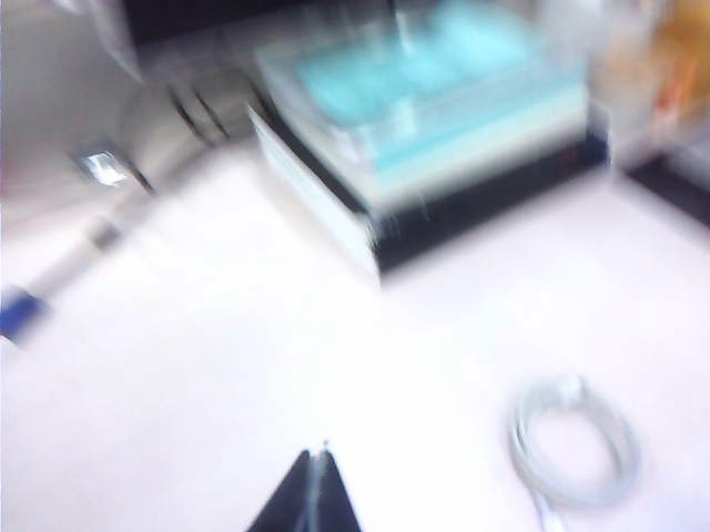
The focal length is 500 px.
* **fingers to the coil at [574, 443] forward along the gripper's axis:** 16.6 cm.
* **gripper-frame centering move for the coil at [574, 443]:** 14.2 cm right and 17.7 cm down.
